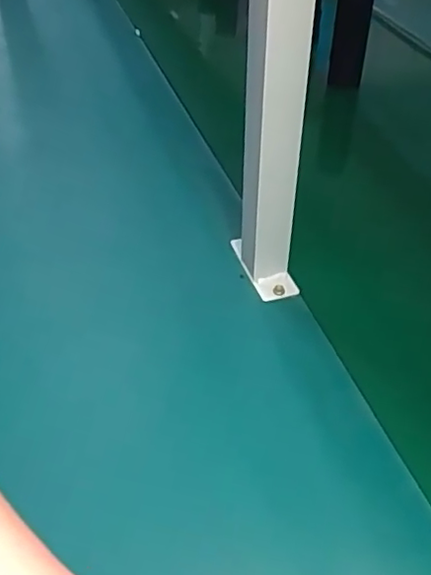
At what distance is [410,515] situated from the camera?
1.380ft

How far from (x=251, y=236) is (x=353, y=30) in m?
0.536

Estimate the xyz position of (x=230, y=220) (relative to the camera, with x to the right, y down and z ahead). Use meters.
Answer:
(0.022, -0.076, 0.668)

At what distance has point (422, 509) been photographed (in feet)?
1.375

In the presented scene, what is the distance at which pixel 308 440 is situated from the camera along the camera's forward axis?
486 millimetres

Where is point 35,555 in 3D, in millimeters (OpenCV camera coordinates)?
(-93, 143, 330)

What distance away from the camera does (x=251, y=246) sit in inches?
23.13

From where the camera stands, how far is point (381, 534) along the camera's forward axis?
421 millimetres

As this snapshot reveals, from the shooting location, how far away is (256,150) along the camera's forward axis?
1.679 feet

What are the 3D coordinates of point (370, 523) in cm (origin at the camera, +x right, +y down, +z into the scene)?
(11.8, 17.5, 42.8)

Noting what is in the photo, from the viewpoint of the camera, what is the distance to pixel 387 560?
0.406 m

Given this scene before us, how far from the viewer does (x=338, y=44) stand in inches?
37.46

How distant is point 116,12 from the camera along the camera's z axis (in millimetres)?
1189
